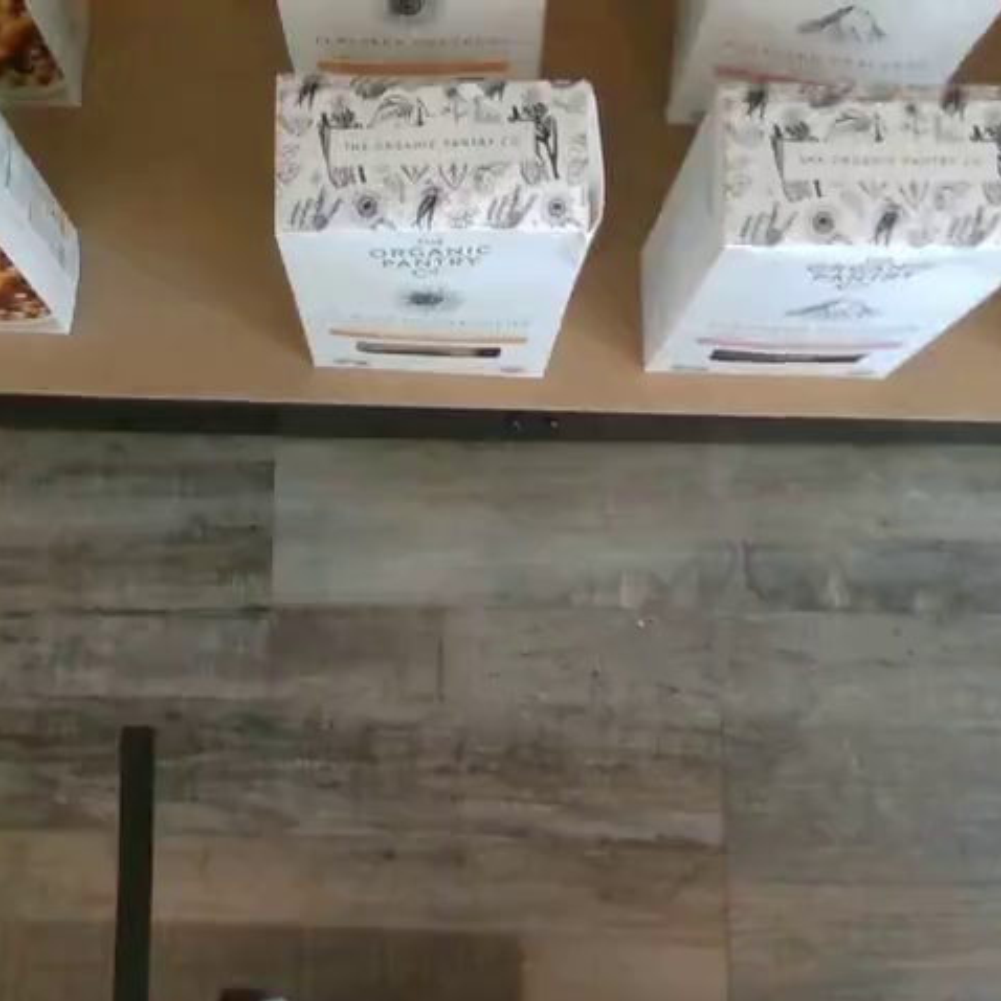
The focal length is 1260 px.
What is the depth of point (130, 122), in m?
0.69
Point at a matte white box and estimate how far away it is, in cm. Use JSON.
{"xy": [432, 260], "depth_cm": 50.4}
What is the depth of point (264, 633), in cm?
70.7
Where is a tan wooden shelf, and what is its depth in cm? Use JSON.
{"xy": [183, 361], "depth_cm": 66.2}
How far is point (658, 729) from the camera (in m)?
0.69
